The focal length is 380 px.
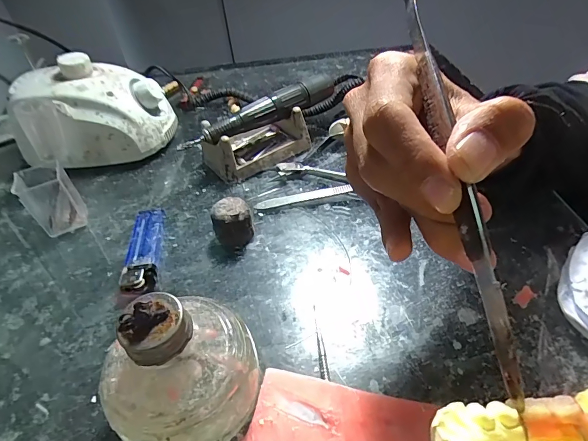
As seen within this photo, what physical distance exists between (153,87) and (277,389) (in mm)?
322

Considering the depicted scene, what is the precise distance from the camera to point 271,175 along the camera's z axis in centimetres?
36.4

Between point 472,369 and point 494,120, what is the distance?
15.3cm

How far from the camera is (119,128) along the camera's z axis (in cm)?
37.1

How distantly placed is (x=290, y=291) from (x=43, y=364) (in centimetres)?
16.3

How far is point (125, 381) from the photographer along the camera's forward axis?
0.568 ft

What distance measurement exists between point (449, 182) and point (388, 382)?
13.7 centimetres

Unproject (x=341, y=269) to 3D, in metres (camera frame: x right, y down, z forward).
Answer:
(0.034, 0.035, 0.271)

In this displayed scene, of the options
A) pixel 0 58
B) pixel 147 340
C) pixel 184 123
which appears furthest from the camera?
pixel 0 58

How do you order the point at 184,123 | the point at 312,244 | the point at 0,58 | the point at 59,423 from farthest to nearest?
the point at 0,58, the point at 184,123, the point at 312,244, the point at 59,423

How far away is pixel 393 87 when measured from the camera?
0.144 m

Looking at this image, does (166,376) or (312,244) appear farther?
(312,244)

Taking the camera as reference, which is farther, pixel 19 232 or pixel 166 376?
pixel 19 232

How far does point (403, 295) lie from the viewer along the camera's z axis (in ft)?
0.832

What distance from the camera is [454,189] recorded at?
121 millimetres

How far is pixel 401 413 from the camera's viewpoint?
0.197m

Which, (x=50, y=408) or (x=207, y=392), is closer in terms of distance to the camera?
(x=207, y=392)

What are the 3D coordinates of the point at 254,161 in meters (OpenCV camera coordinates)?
(-0.038, -0.057, 0.364)

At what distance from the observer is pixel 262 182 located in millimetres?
358

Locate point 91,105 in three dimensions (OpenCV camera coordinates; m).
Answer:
(-0.195, -0.111, 0.362)

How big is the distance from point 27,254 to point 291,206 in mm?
221

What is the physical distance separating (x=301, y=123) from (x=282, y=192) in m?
0.080

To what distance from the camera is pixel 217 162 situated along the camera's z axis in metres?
0.361
